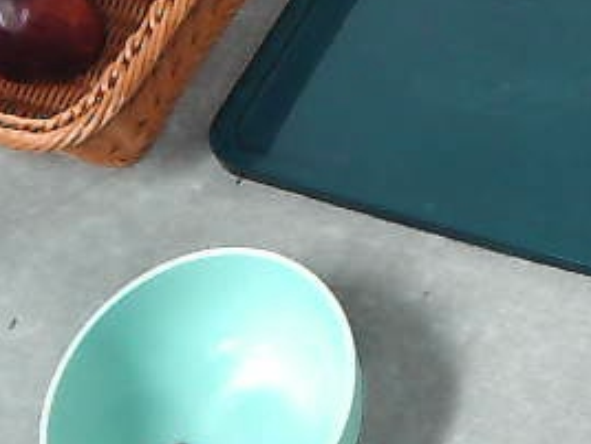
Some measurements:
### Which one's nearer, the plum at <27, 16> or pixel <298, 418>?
Pixel <298, 418> is the nearer one.

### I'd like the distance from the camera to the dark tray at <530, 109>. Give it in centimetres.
44.4 cm.

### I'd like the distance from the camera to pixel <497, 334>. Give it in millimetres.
It's roughly 395 mm from the lens.

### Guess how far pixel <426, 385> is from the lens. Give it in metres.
0.395 m, roughly.

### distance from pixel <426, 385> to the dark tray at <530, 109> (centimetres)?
Somewhere around 13.8 cm.

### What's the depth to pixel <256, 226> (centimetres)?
Roughly 47.0 cm.

